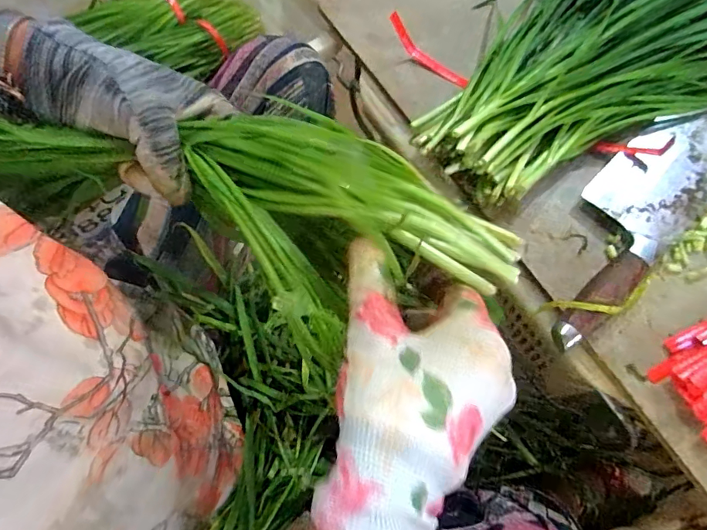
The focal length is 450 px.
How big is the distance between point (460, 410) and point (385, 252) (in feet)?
0.27

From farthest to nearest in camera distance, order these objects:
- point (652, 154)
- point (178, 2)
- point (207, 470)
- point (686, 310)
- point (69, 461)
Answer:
point (178, 2)
point (652, 154)
point (686, 310)
point (207, 470)
point (69, 461)

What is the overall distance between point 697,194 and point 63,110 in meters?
0.52

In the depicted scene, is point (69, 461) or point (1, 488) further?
point (69, 461)

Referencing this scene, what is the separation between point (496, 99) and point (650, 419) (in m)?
0.29

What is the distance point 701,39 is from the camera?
1.548 ft

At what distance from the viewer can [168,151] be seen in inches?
10.37

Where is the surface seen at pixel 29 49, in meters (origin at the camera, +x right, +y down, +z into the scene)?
(-0.198, -0.132, 0.268)

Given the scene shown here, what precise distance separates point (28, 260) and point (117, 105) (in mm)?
103

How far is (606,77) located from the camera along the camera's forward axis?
428 mm

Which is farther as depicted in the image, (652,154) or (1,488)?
(652,154)

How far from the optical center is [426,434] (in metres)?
0.17

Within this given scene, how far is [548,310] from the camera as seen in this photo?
39.3 centimetres

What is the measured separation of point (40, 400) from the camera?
215mm

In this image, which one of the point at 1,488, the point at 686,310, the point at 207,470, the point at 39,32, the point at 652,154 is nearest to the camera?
the point at 1,488

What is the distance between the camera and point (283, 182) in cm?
24.5

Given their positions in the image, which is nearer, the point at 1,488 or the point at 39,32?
the point at 1,488

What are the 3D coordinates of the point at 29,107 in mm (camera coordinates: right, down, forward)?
(-211, -103, 287)

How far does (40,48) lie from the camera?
0.880 ft

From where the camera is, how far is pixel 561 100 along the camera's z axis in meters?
0.41

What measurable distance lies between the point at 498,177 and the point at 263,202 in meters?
0.24

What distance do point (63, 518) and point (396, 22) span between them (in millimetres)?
518

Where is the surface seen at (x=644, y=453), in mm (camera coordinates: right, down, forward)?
(444, 289, 693)
